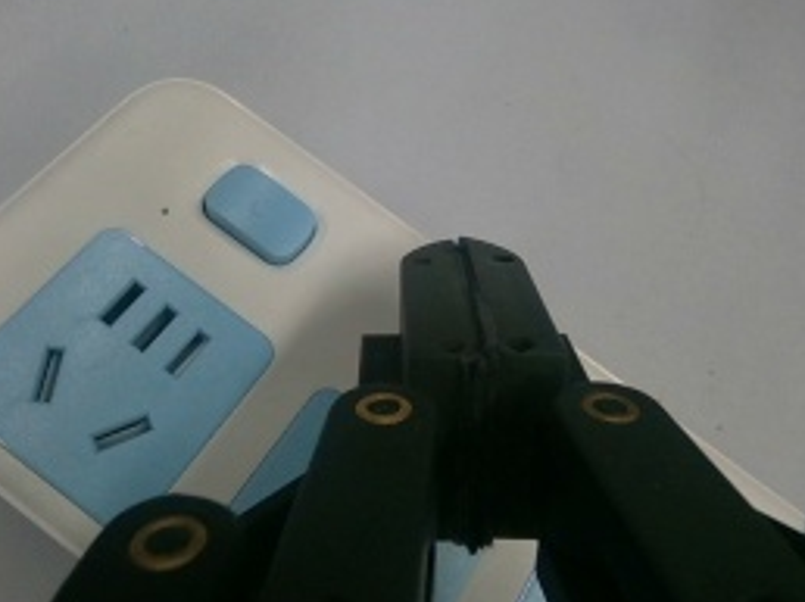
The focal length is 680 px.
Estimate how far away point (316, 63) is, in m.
0.166
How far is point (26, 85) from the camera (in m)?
0.149
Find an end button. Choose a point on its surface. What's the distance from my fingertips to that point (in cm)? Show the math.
Where the fingertips would meet: at (451, 301), depth ≈ 11.4 cm
End button: at (257, 210), depth ≈ 11.5 cm
Ahead = object depth - fingertip depth = 11.5 - 11.4 = 0.1 cm
Right of the fingertips ≈ -3.3 cm
Down from the fingertips ≈ -1.5 cm
Distance = sqrt(ahead^2 + right^2 + down^2) = sqrt(0.1^2 + (-3.3)^2 + (-1.5)^2) = 3.6 cm
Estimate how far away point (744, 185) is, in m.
0.178
